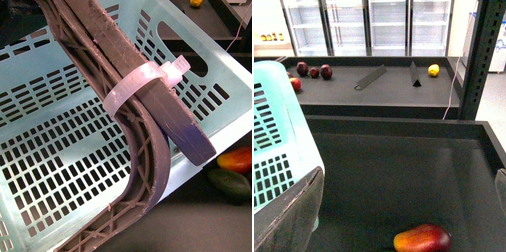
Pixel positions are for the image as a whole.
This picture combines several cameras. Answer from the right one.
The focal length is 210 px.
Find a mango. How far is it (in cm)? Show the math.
Pixel: (422, 239)
Opposite edges: (394, 237), (450, 237)
Size in pixels = 450 - 394 = 56 px
True size ≈ 12.2 cm
Depth = focal length * true size / size in pixels = 210 * 12.2 / 56 = 45.8 cm
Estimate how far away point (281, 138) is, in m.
0.443
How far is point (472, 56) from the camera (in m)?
0.686
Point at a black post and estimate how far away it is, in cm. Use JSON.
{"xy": [481, 57], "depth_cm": 65.1}
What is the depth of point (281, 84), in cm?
32.1
